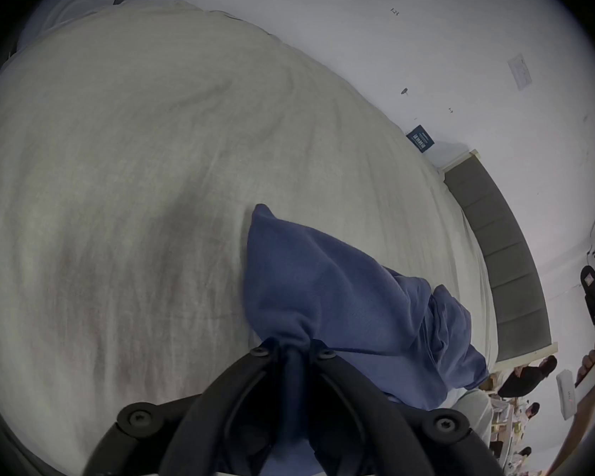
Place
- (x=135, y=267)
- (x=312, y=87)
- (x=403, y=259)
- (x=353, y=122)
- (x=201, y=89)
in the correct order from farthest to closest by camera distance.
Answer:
1. (x=353, y=122)
2. (x=312, y=87)
3. (x=403, y=259)
4. (x=201, y=89)
5. (x=135, y=267)

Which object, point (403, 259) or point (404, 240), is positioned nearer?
point (403, 259)

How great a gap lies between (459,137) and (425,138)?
24.9cm

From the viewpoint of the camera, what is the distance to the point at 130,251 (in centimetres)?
8.1

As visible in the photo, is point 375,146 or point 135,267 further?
point 375,146

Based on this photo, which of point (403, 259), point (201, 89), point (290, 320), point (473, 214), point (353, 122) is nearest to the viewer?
point (290, 320)

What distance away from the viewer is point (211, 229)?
114 millimetres

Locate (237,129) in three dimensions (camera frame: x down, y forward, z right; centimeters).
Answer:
(-9.9, 16.2, -5.4)

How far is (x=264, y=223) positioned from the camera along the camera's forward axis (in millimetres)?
126

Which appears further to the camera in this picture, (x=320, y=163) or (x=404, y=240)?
(x=404, y=240)

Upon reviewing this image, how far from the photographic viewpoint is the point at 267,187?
0.153m

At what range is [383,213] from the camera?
25.8 centimetres

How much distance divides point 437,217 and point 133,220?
613 mm

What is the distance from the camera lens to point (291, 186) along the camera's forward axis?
0.558 feet

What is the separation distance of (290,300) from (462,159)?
1450mm

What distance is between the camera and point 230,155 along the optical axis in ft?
0.476

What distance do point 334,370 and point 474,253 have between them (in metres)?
0.953

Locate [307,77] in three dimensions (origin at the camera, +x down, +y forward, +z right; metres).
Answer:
(-0.368, 0.367, 0.021)

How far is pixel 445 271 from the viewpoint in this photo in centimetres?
35.9

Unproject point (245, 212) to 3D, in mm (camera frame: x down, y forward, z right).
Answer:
(-18, 133, -35)

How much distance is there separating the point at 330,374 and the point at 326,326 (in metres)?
0.057

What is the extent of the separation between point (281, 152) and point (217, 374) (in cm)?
18.3

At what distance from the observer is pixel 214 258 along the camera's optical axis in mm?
108
